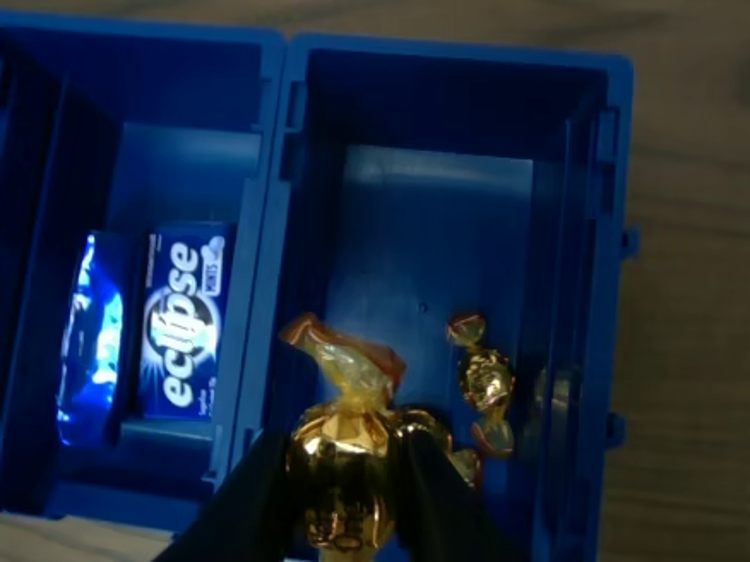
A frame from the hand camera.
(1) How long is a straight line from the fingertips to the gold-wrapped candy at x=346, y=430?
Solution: 1.3 cm
